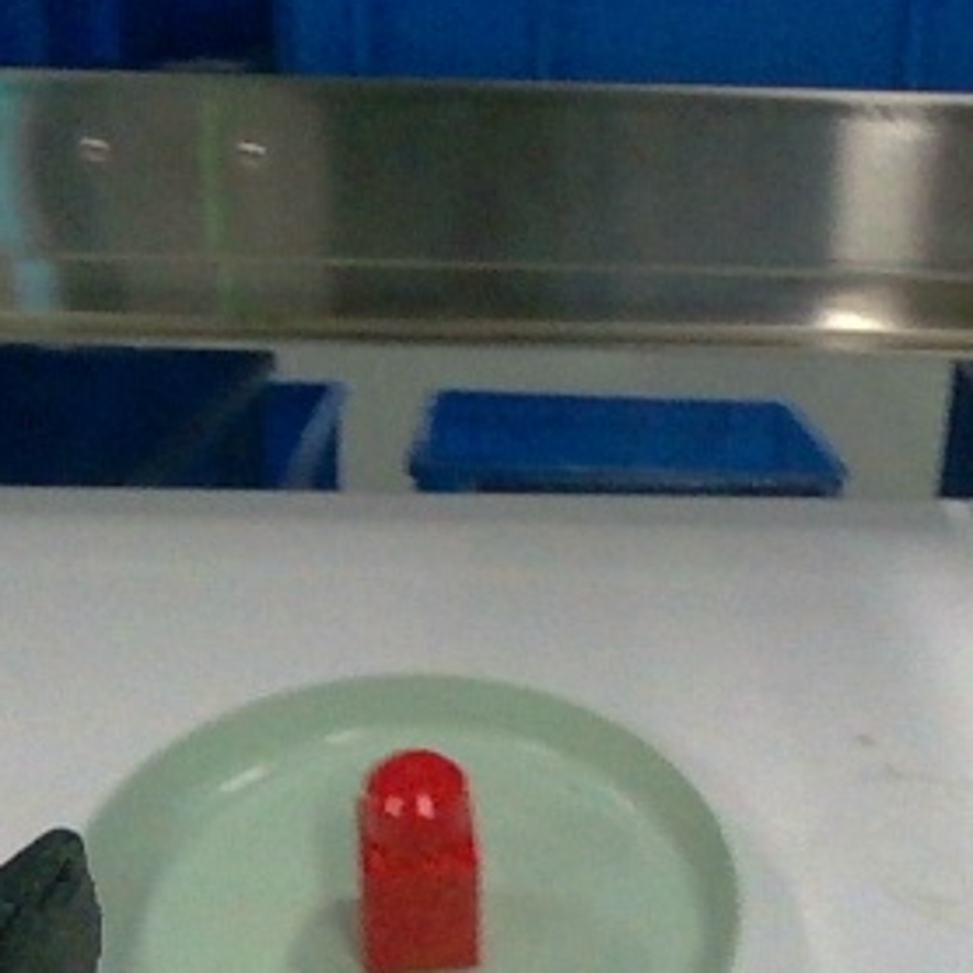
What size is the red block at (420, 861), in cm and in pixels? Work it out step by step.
Physical size ≈ 5.9 cm
Endpoints: (420, 750), (420, 971)
Apparent size = 971 - 750 = 221 px
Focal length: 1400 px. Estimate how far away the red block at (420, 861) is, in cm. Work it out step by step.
Distance from the camera = focal length × physical size / apparent size = 1400 × 5.9 / 221 = 37.4 cm
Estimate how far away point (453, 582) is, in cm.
54.2
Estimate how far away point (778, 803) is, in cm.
43.0
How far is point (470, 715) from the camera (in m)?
0.445
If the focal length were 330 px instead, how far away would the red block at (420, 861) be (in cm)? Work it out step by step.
Distance from the camera = focal length × physical size / apparent size = 330 × 5.9 / 221 = 8.8 cm
